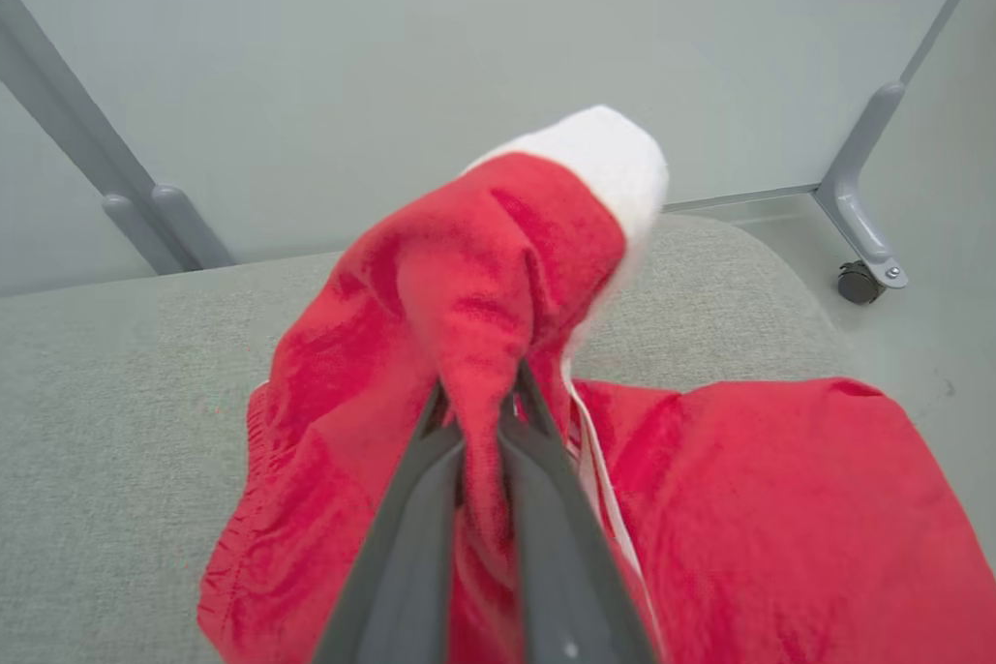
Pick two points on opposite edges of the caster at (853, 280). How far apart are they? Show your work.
True size ≈ 7.0 cm
Edges: (841, 266), (873, 301)
Size in pixels = √((873 − 841)² + (301 − 266)²) = 47 px
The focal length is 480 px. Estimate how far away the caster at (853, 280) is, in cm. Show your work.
Depth = focal length × true size ÷ size in pixels = 480 × 7.0 ÷ 47 = 71.5 cm
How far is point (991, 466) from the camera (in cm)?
53.1
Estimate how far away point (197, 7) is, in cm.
44.9
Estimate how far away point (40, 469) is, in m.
0.239
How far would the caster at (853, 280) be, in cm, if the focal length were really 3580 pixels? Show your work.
Depth = focal length × true size ÷ size in pixels = 3580 × 7.0 ÷ 47 = 533.2 cm
